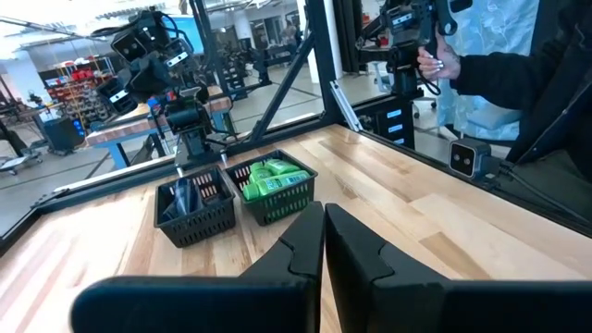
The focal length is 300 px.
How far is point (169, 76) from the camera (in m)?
0.540
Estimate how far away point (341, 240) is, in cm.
7.9
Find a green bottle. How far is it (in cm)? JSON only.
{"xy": [260, 189], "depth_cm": 42.2}
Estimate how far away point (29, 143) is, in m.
4.129
